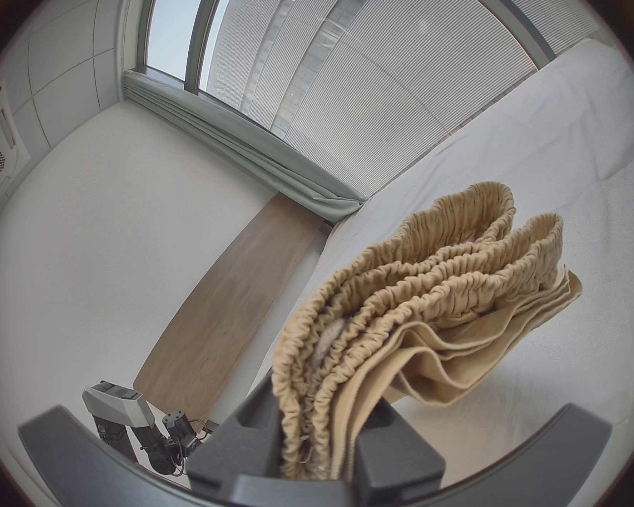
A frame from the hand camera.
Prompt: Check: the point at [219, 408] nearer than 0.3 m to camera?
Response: No

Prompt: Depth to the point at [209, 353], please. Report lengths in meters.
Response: 0.731 m

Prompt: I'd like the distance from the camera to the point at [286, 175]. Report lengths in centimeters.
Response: 112.1 cm

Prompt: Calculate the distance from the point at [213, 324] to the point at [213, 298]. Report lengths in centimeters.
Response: 13.2 cm

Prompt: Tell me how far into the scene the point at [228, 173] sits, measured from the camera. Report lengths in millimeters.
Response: 1227 mm

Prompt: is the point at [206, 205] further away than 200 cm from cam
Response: No

